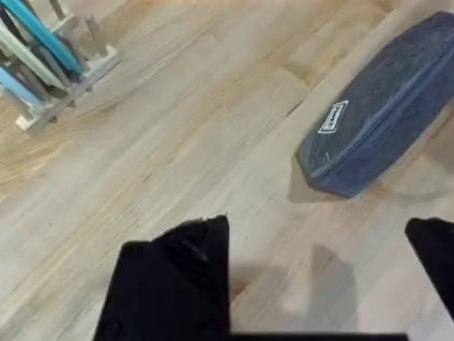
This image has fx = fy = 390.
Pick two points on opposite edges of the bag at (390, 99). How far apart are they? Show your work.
Physical size ≈ 8.5 cm
Edge pixels: (360, 72), (423, 129)
Apparent size = √((423 − 360)² + (129 − 72)²) = 85 px
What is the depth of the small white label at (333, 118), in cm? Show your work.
Physical size ≈ 3.7 cm
Edge pixels: (325, 133), (344, 101)
Apparent size = √((344 − 325)² + (133 − 101)²) = 37 px
Depth = focal length × physical size ÷ apparent size = 390 × 3.7 ÷ 37 = 39.0 cm
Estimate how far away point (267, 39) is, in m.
0.452
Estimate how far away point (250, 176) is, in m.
0.404
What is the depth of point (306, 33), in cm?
45.8
